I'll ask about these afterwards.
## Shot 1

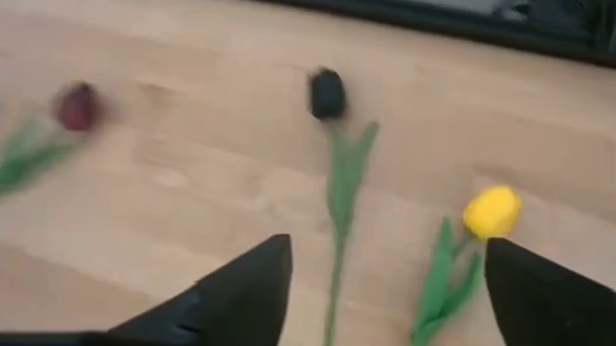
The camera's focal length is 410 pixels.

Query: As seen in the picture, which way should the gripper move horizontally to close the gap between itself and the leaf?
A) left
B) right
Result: B
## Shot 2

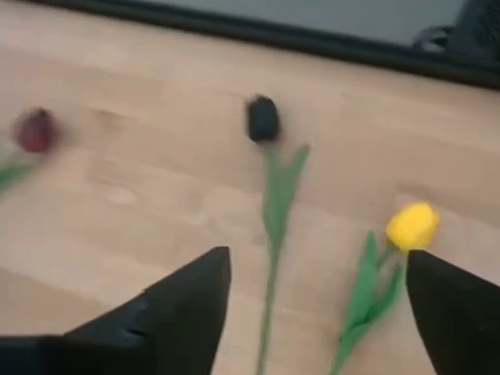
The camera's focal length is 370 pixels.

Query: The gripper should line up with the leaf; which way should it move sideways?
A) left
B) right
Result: B
